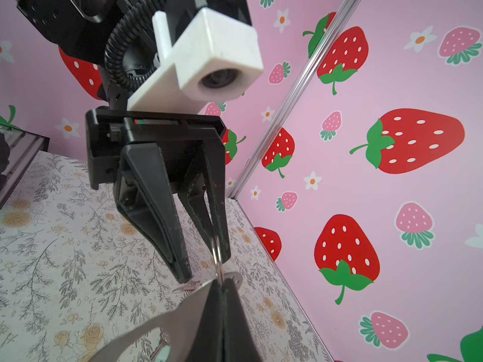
Query: Does aligning the hand with the silver key involve moving right?
Result: No.
Query: How far in the gripper's pointing direction does the silver key lie beyond the fingertips?
Result: 12.5 cm.
Query: What's the gripper-frame vertical offset between the gripper's line and the silver key?
Result: 30.6 cm down.
